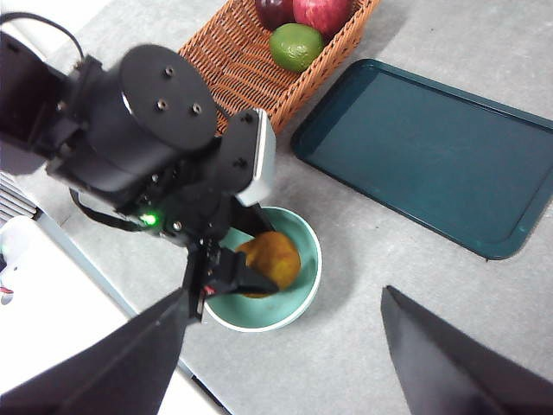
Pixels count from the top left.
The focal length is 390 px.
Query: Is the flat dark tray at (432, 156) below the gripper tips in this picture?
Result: No
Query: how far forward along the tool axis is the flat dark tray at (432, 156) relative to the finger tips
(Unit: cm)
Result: 30.4 cm
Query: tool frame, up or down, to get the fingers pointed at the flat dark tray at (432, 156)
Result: Down
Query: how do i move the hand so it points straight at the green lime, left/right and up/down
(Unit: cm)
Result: 1.7 cm right / 8.1 cm up
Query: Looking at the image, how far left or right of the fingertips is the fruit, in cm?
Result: 1.4 cm left
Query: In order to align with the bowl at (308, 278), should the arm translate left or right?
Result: Right
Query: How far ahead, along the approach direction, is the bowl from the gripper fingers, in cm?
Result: 21.0 cm
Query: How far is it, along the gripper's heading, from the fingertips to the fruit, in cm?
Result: 19.9 cm
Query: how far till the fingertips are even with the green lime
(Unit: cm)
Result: 39.9 cm
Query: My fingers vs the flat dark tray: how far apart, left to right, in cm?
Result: 15.9 cm right
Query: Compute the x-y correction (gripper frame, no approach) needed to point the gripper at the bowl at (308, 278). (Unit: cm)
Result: 2.3 cm right / 12.3 cm down
